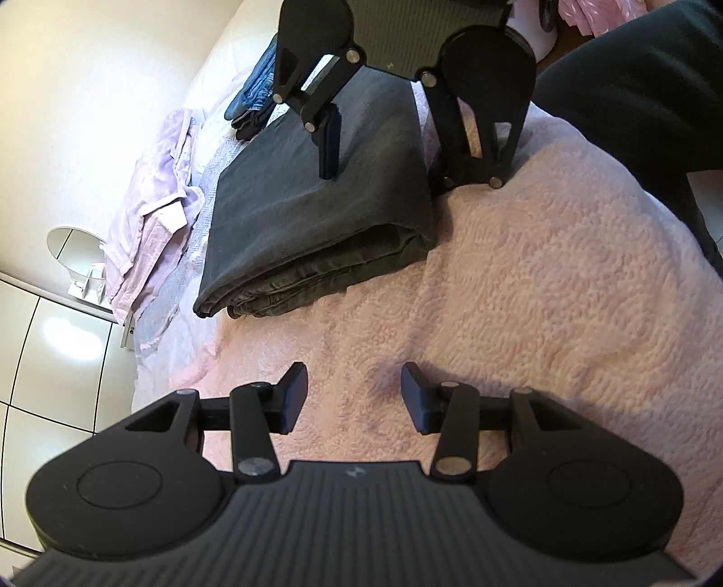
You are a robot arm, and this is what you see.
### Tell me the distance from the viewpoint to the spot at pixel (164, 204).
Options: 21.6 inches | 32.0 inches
32.0 inches

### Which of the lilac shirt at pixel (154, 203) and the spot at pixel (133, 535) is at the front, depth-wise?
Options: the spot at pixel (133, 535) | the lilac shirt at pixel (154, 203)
the spot at pixel (133, 535)

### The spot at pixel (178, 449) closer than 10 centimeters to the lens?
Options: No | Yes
Yes

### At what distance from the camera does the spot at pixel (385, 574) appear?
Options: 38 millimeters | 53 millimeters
38 millimeters

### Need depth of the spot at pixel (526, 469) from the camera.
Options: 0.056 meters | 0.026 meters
0.056 meters

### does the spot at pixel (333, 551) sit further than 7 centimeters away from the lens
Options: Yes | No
No

